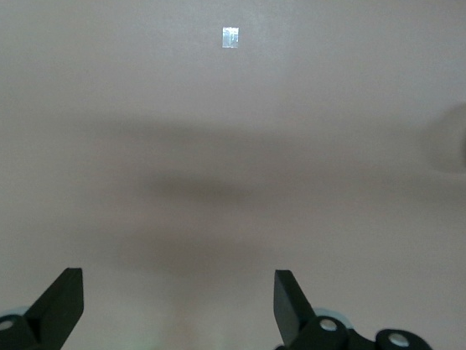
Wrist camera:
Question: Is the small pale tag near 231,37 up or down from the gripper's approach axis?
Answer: Up

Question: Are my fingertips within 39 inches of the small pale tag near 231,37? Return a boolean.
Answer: True

